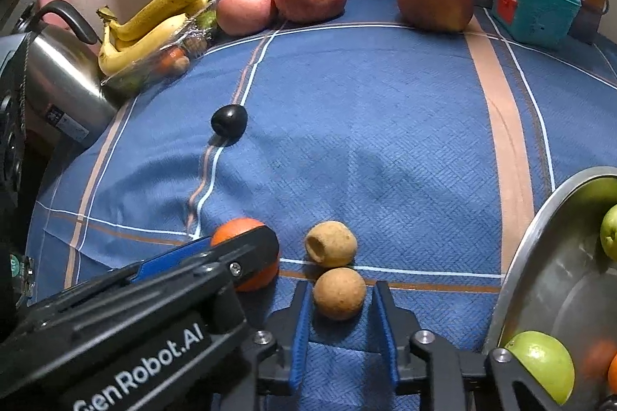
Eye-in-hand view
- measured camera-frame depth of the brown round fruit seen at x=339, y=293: 12 centimeters
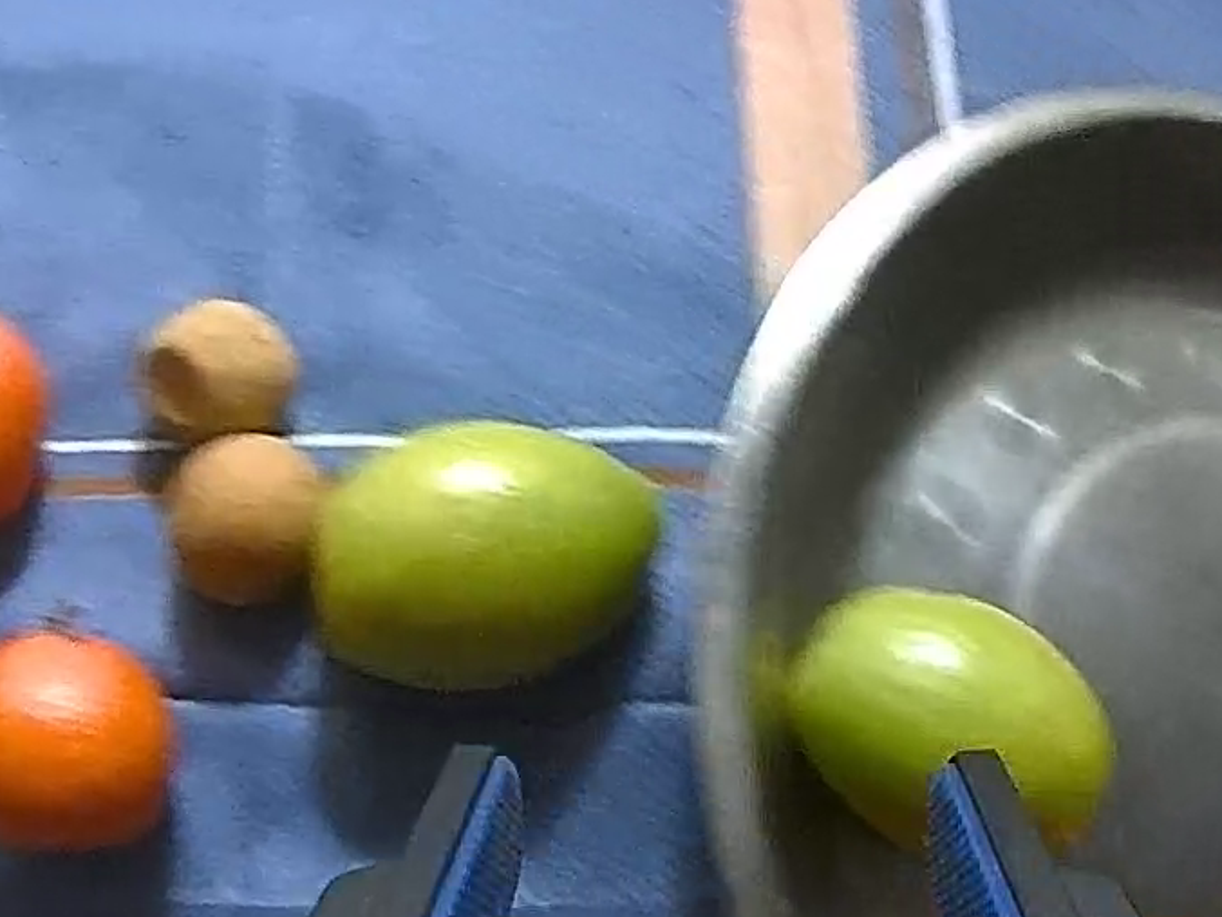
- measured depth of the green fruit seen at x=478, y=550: 15 centimeters
